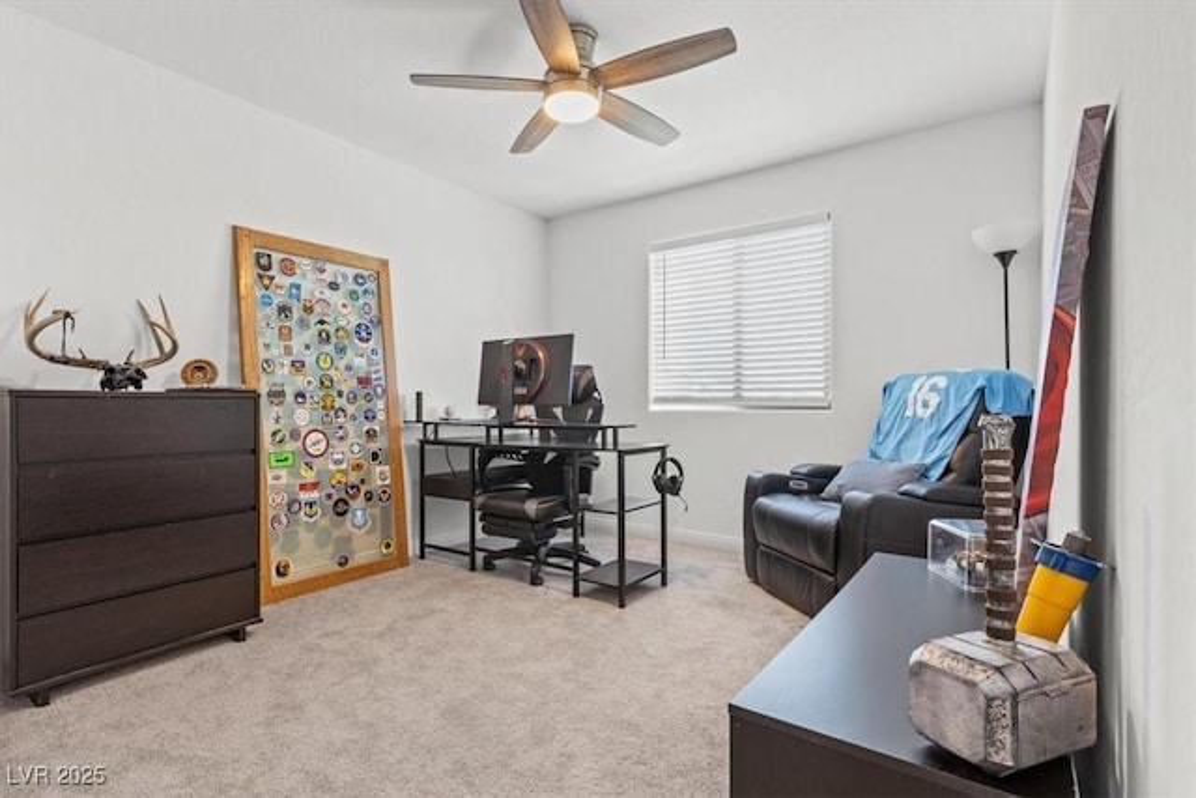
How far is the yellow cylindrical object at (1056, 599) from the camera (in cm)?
81.4
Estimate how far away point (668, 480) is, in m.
3.260
